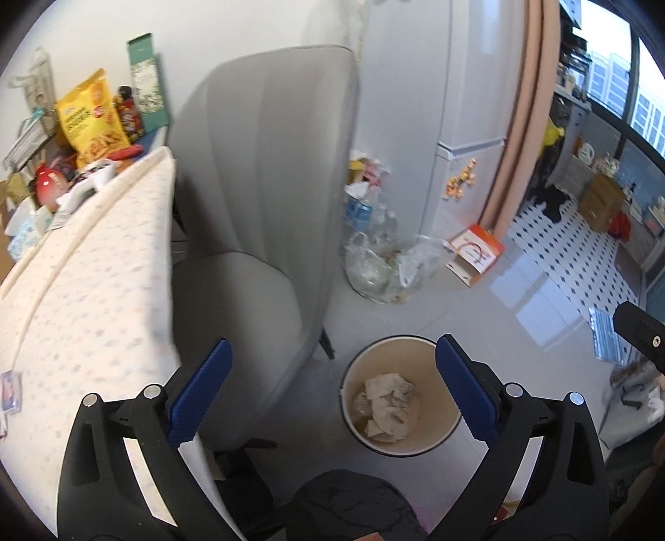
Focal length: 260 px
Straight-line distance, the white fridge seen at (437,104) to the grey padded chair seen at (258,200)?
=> 59.9 cm
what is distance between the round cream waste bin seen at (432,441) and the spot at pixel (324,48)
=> 69.9 cm
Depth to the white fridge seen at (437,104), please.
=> 61.5 cm
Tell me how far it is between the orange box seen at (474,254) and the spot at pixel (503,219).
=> 24.9 cm
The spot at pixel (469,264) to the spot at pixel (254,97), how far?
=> 101.6 cm
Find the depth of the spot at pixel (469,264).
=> 100.8 cm
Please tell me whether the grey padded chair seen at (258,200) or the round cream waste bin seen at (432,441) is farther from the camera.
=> The grey padded chair
